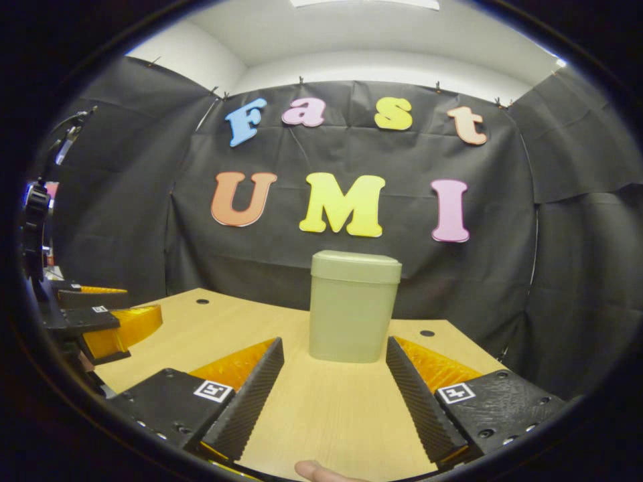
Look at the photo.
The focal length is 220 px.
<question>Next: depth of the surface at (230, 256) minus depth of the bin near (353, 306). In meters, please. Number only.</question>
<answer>0.47</answer>
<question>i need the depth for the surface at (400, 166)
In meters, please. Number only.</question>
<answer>0.86</answer>
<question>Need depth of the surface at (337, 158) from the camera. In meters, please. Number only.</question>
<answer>0.92</answer>
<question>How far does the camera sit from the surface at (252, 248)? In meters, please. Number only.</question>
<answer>0.91</answer>
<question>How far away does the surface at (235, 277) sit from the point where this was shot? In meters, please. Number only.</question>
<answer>0.91</answer>
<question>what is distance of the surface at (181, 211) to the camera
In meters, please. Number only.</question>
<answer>0.90</answer>
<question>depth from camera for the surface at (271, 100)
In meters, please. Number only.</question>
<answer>0.97</answer>
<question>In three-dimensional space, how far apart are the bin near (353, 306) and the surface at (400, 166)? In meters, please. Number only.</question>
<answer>0.74</answer>
